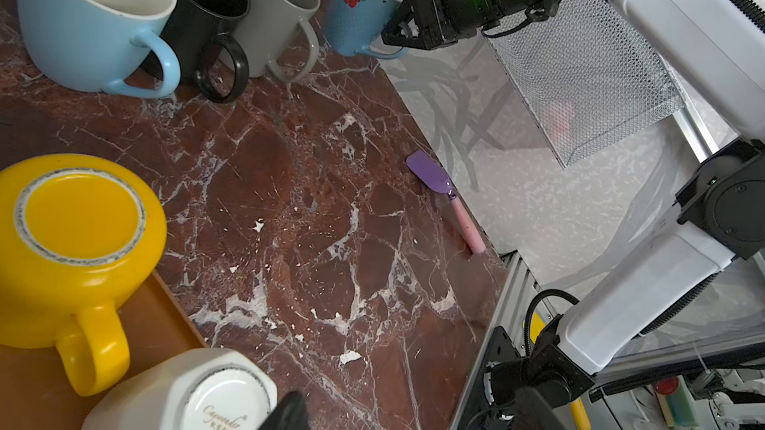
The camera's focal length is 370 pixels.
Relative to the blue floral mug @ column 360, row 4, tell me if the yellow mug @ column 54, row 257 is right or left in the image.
left

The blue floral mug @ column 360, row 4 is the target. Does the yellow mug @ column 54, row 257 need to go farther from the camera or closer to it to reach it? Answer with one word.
farther

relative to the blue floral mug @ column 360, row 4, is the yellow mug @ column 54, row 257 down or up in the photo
down

